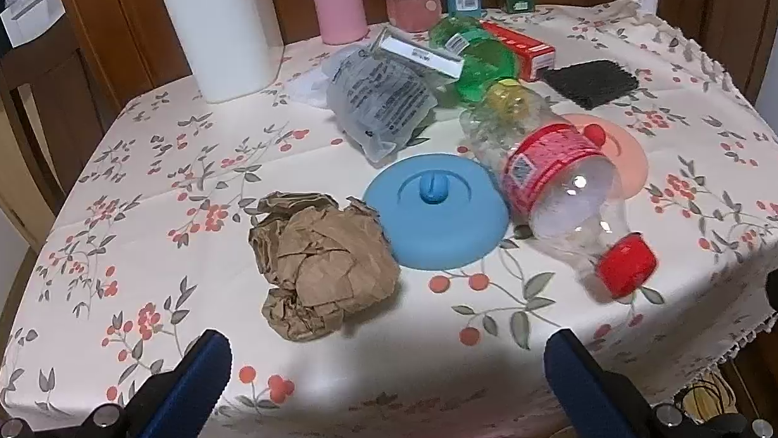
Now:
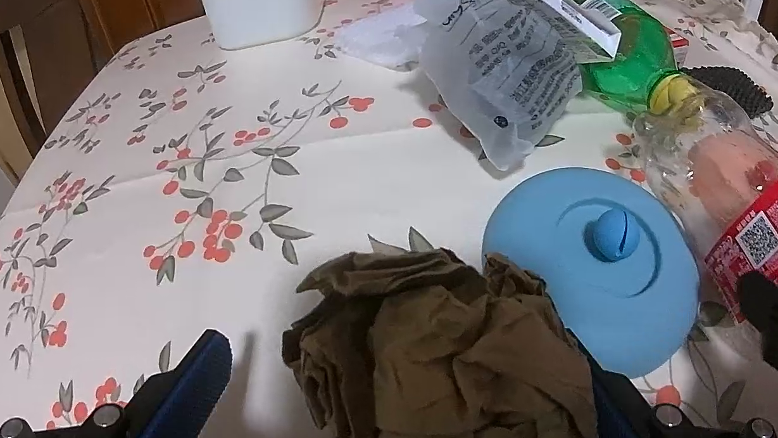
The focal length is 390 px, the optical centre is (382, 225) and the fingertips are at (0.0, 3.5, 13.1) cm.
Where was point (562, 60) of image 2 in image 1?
[412, 88]
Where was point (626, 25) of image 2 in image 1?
[472, 52]
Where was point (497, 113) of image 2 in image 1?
[367, 129]
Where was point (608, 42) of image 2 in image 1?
[453, 68]
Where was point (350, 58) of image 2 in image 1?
[296, 103]
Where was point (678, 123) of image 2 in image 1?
[506, 113]
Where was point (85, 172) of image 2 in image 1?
[118, 194]
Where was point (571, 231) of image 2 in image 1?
[411, 190]
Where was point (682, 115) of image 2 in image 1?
[507, 106]
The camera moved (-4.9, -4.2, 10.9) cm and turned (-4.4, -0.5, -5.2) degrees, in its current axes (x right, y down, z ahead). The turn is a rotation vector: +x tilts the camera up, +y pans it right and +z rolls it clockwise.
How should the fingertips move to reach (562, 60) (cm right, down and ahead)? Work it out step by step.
Same point in image 1: (412, 88)
Lens distortion: too large to triangulate
Depth by eye ~ 15.6 cm
Right of the camera ~ 8.4 cm
Down from the camera ~ -7.7 cm
From the fingertips = (right, down, depth) - fingertips = (8.4, -7.7, 15.6) - (0.0, 3.5, 13.1) = (8.4, -11.2, 2.5) cm
Would the fingertips close on that exact spot? no
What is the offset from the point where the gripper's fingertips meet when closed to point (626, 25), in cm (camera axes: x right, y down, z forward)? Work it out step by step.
Same point in image 1: (472, 52)
Lens distortion: too large to triangulate
Depth by eye ~ 16.8 cm
Right of the camera ~ 13.8 cm
Down from the camera ~ -11.4 cm
From the fingertips = (right, down, depth) - fingertips = (13.8, -11.4, 16.8) - (0.0, 3.5, 13.1) = (13.8, -14.9, 3.7) cm
Would the fingertips close on that exact spot? no
